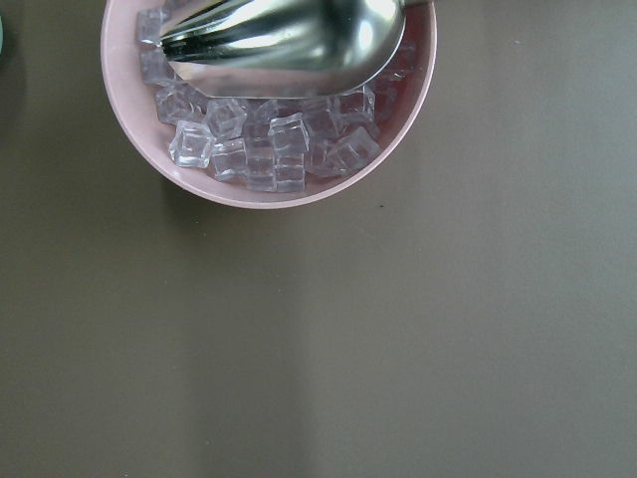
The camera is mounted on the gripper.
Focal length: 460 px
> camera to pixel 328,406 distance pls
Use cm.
approx. 36.2 centimeters
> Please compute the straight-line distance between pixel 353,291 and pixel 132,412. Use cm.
approx. 20.4 centimeters
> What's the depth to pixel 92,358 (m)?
approx. 0.374 meters
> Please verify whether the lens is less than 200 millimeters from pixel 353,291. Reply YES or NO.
NO
